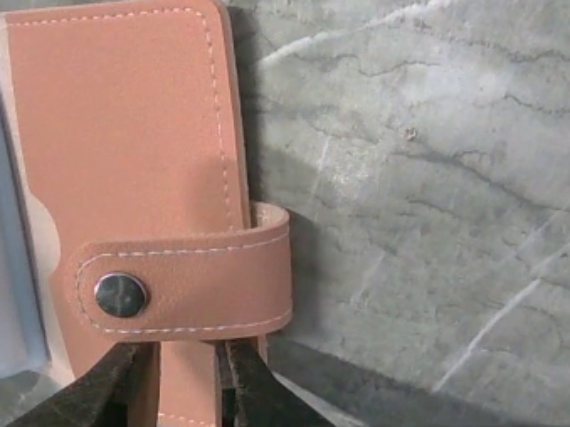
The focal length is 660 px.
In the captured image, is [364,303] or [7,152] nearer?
[364,303]

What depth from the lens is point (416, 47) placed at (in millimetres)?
112

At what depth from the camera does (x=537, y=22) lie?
103mm

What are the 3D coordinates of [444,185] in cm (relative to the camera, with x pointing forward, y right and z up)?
(11.7, 2.7, 0.5)

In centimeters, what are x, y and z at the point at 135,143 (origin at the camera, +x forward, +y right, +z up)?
(14.0, -3.2, 1.5)

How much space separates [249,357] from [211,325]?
1.1cm

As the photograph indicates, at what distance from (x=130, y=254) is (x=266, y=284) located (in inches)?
1.02

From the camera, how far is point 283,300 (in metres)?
0.127

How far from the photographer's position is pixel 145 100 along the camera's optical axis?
5.34 inches

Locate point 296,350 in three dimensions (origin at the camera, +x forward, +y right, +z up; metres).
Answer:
(0.144, 0.002, -0.030)

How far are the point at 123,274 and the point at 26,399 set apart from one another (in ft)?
0.393

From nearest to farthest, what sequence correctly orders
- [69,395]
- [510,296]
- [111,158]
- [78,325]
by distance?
[69,395] < [510,296] < [111,158] < [78,325]

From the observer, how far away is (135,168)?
14.2 cm

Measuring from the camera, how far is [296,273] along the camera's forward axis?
0.138 m

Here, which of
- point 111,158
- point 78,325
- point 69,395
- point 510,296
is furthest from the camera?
point 78,325

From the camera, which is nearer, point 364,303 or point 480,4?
point 480,4

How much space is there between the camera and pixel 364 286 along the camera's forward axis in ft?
0.429

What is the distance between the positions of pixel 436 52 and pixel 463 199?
2.5 centimetres

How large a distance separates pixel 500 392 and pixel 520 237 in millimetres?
30

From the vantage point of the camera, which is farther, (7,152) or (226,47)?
(7,152)

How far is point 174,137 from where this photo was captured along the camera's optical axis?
5.34 inches

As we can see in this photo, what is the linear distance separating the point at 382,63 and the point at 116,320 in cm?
6.6

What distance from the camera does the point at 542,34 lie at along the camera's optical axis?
0.103m
